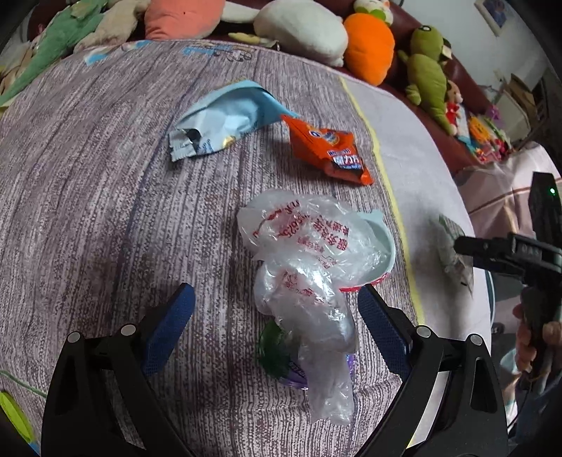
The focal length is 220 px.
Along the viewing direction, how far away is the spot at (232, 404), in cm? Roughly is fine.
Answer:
Close to 10 cm.
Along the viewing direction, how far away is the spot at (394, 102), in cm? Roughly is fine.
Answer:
Close to 38 cm.
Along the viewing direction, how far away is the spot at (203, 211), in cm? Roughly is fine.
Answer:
Close to 15 cm.
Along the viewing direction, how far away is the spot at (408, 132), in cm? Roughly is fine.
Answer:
Close to 33 cm.
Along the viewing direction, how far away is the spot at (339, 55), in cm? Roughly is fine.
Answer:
Close to 43 cm.
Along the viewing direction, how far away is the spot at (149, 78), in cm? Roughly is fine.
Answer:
Close to 20 cm.
